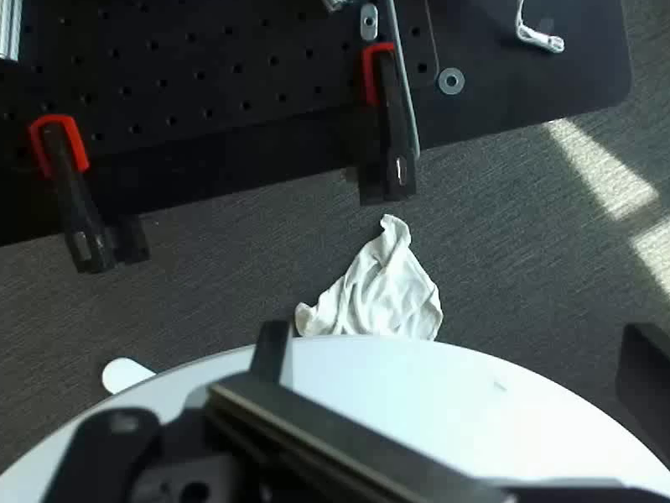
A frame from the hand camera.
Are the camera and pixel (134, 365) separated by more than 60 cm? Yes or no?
yes
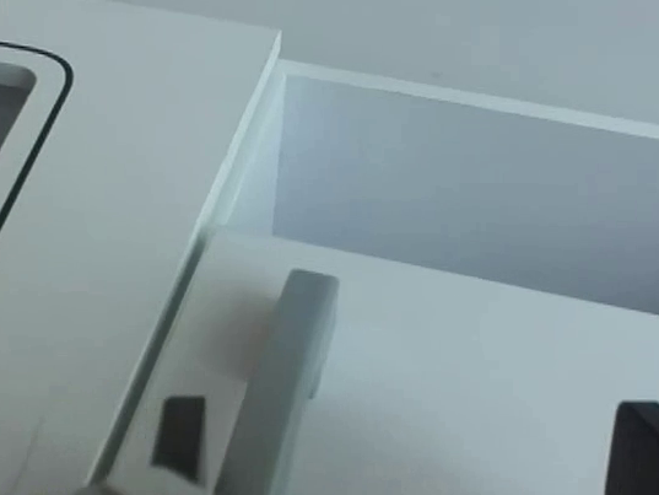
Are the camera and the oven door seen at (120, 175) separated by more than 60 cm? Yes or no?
no
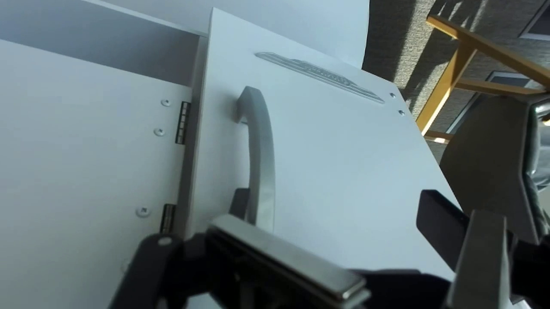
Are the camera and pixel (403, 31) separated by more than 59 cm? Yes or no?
yes
